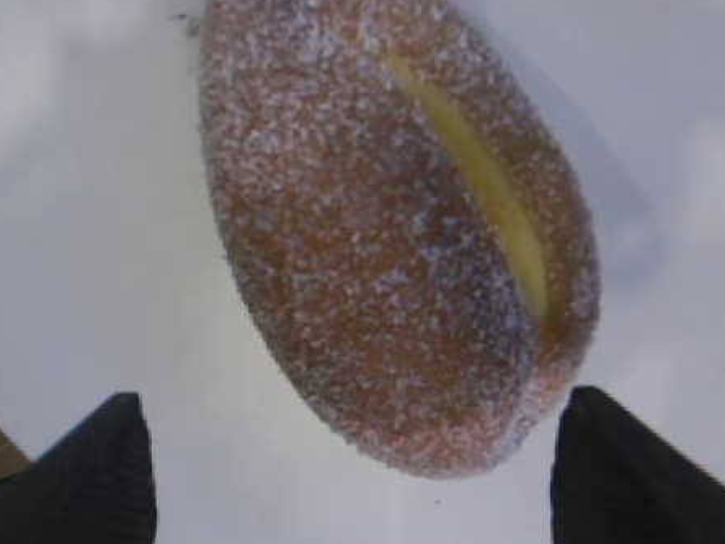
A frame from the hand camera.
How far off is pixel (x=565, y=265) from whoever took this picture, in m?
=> About 0.139 meters.
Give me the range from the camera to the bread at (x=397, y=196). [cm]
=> About 12.4 centimeters.
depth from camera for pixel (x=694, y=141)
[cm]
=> About 18.5 centimeters.
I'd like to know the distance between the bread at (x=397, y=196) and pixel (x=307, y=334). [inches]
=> About 1.1 inches.
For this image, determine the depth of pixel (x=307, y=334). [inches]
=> About 5.1 inches.
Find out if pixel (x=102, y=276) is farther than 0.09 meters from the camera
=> Yes.
